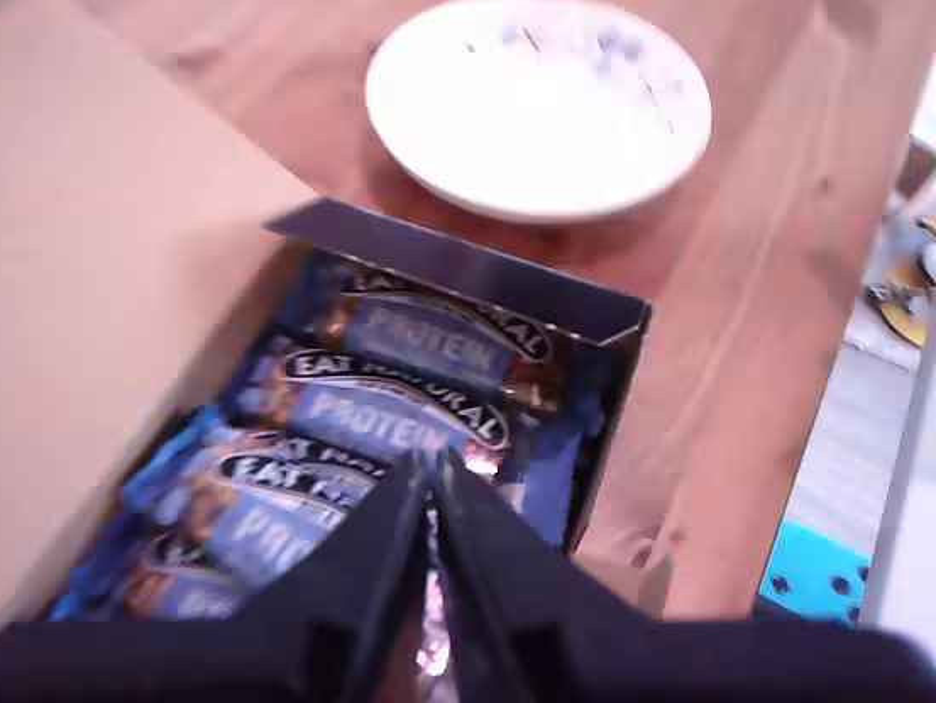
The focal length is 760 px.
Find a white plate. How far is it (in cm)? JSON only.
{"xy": [532, 105], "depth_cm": 48.3}
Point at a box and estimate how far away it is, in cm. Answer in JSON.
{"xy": [73, 270], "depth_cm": 26.3}
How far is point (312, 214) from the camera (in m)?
0.302
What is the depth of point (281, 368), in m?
0.304
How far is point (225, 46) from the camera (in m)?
0.532
